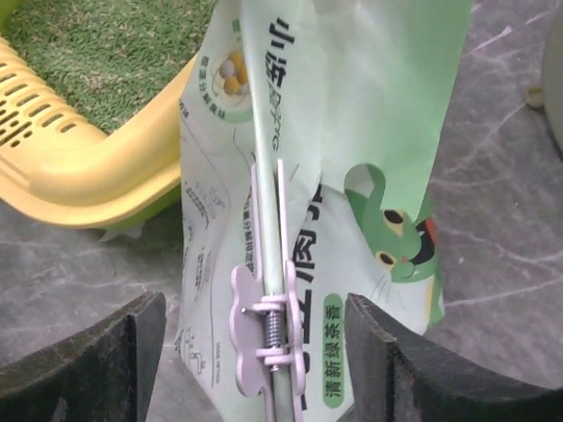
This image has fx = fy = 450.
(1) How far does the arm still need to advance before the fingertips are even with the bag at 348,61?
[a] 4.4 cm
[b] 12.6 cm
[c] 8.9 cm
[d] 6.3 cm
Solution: [b] 12.6 cm
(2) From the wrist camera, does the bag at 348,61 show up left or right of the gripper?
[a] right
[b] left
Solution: [a] right
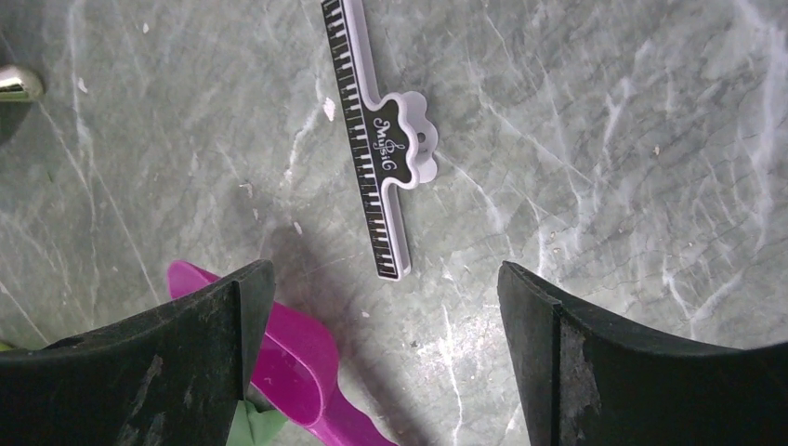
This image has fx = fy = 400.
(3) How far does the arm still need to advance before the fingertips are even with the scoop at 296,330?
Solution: 1.7 cm
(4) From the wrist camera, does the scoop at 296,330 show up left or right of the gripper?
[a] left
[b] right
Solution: [a] left
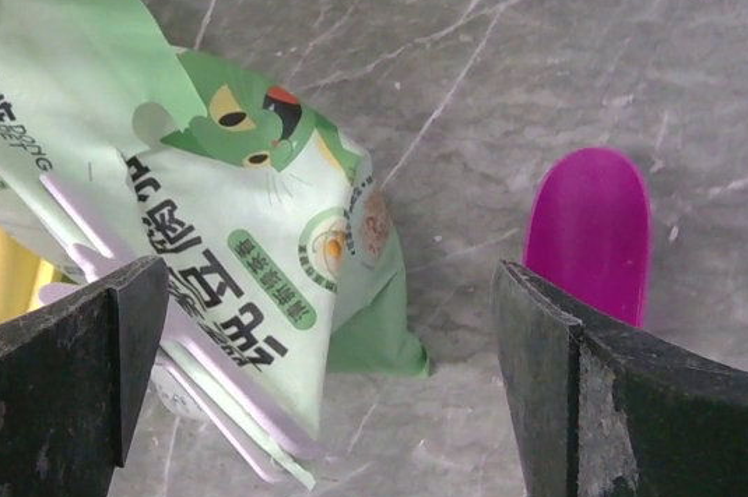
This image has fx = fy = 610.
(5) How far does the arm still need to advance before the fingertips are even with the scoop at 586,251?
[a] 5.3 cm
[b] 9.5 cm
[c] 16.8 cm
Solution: [b] 9.5 cm
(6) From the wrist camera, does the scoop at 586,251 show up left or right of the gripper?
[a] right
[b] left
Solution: [a] right
